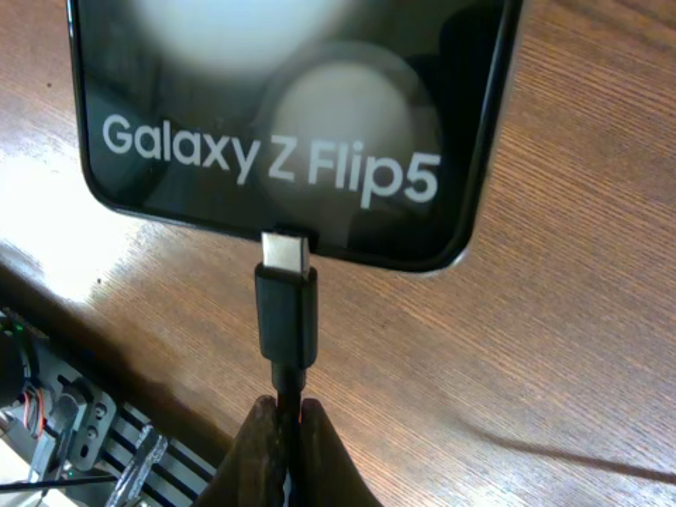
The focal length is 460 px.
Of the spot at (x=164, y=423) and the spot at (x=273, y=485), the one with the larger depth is the spot at (x=164, y=423).
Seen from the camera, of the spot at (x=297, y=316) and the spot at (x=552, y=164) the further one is the spot at (x=552, y=164).
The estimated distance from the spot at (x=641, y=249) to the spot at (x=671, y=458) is 0.108 meters.
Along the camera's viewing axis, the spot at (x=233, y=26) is 0.062 meters out.
